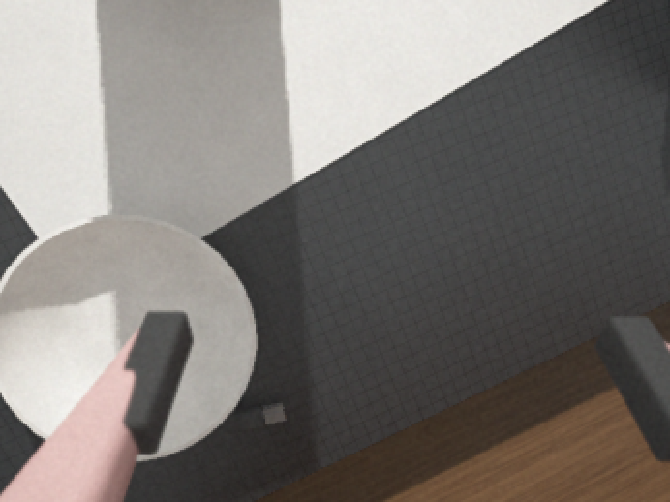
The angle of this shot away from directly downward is 11°.
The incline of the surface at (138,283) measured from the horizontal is 0°.
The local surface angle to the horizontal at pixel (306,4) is 0°.
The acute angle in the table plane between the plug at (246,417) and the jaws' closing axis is 11°.
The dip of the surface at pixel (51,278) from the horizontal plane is 43°.
